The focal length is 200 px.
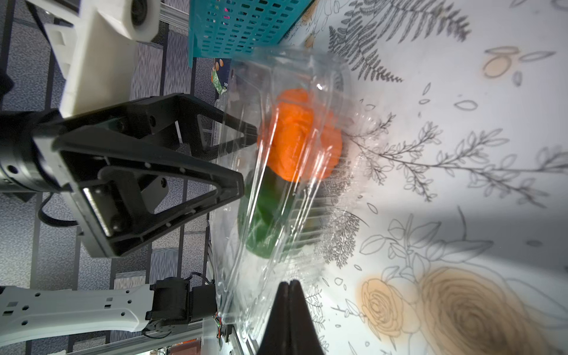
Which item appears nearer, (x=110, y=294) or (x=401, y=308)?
(x=401, y=308)

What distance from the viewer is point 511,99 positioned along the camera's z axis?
2.82 inches

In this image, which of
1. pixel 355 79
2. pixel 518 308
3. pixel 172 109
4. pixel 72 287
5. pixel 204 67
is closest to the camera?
pixel 518 308

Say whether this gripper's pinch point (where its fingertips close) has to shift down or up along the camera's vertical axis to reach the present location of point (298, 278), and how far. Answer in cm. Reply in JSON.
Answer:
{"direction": "down", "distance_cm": 2.8}

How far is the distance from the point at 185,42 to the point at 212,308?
0.798 metres

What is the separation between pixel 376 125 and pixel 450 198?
0.055m

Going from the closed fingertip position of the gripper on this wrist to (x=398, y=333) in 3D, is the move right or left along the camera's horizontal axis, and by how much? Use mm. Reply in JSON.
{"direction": "right", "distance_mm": 57}

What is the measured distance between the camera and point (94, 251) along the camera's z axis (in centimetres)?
11.4

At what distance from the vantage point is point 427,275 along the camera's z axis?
9.2 cm

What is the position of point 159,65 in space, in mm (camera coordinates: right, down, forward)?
(-428, -356, 669)

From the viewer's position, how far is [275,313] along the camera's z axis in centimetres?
7.4

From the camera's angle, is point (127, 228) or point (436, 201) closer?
point (436, 201)

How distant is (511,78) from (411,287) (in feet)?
0.296

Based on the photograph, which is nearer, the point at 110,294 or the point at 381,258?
the point at 381,258

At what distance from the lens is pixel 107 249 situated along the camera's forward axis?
0.366ft

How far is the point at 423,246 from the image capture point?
0.094 m

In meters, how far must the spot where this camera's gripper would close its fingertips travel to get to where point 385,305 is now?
0.057

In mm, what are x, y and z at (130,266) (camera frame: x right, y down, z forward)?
(-501, 263, 637)

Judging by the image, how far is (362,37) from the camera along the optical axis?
137 millimetres

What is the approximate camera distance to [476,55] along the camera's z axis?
0.081 metres

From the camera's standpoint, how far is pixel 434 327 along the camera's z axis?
0.289 ft

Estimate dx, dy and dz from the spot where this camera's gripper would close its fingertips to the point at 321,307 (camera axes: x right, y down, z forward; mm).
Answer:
(27, 43, 61)

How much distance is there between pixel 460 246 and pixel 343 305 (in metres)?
0.083

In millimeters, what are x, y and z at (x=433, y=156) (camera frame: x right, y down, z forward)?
(69, -10, 93)

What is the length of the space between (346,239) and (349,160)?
52 mm

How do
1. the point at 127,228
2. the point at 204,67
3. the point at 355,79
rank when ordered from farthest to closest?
the point at 204,67
the point at 355,79
the point at 127,228
